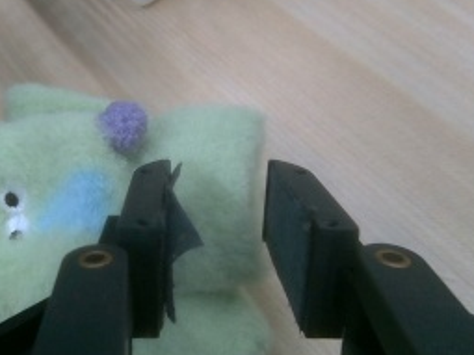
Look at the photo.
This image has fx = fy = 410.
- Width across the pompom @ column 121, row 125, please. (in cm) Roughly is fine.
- 1 cm
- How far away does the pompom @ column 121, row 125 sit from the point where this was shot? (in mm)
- 95 mm
